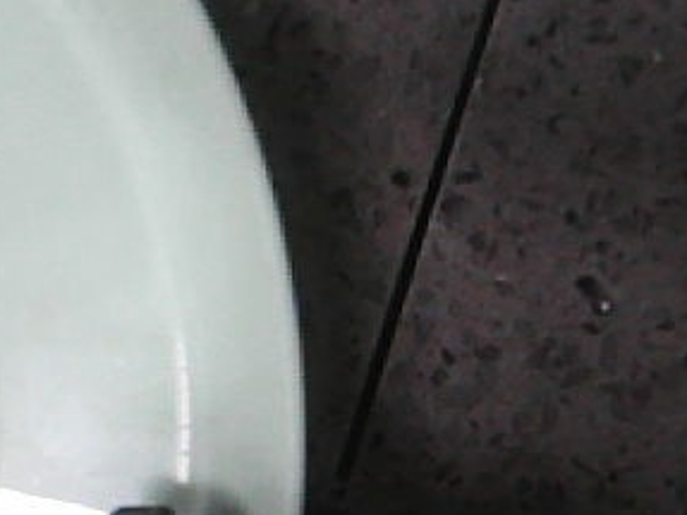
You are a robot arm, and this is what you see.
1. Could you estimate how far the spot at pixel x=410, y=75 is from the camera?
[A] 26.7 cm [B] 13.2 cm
[B]
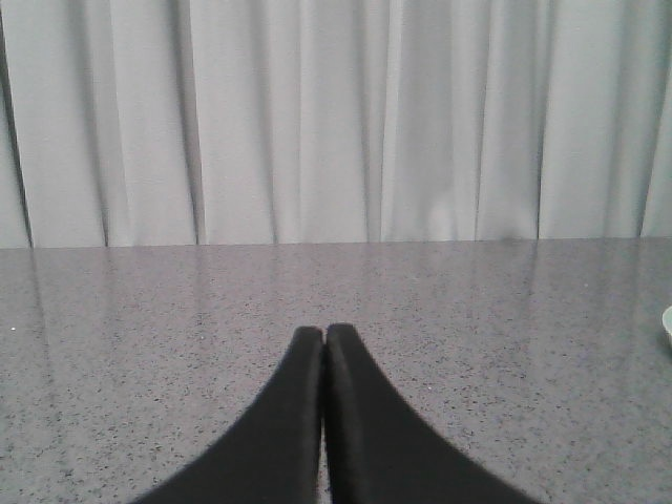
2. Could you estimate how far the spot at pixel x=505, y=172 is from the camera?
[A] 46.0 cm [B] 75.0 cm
[B]
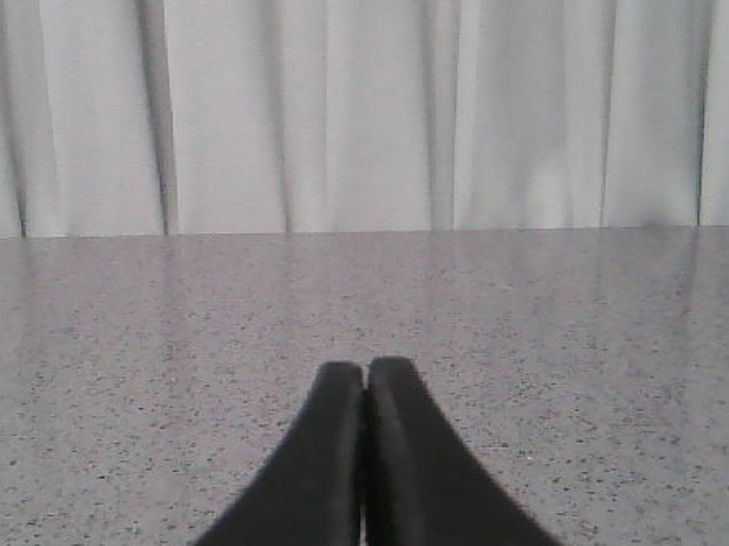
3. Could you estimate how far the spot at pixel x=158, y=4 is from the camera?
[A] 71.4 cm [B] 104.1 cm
[A]
